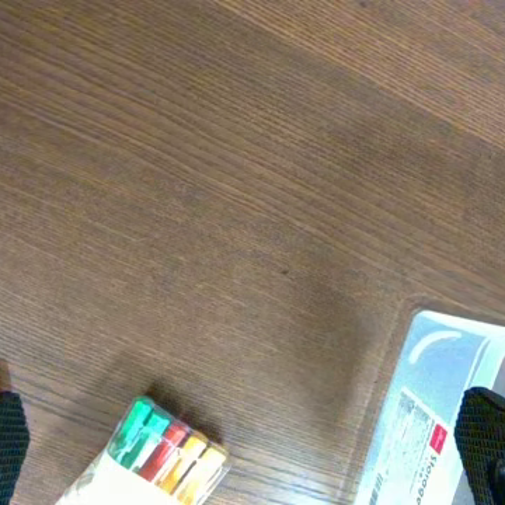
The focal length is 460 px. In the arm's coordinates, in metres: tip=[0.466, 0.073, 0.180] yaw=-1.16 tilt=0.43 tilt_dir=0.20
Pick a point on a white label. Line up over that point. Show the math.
White label: pixel (417, 434)
Where the gripper would land: (215, 296)
Gap right in the image ≈ 0.106 m
Gap up in the image ≈ -0.067 m
Image right, in the arm's axes = (cos(yaw), sin(yaw)) = (cos(-1.16), sin(-1.16)) = (0.399, -0.917)
Image up, in the arm's axes = (-sin(yaw), cos(yaw)) = (0.917, 0.399)
Move = gap right × image right + gap up × image up = 0.106 × (0.399, -0.917) + (-0.067) × (0.917, 0.399) = (-0.019, -0.124) m
New position = tip + move = (0.466, 0.073) + (-0.019, -0.124) = (0.447, -0.051) m
Distance to move = √((-0.019)² + (-0.124)²) = 0.125 m
Lined up before moving (within 0.02 m)? 0.125 ≥ 0.02, so no
